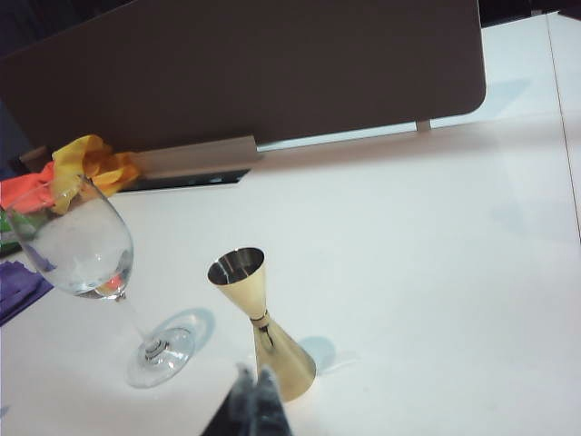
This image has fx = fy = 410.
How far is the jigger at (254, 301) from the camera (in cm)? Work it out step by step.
Physical size ≈ 13.0 cm
Endpoints: (228, 252), (303, 391)
Apparent size = √((303 − 228)² + (391 − 252)²) = 158 px
Distance = focal length × physical size ÷ apparent size = 410 × 13.0 ÷ 158 = 33.7 cm
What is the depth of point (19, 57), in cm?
97.0
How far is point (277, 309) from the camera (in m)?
0.434
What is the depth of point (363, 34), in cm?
64.1
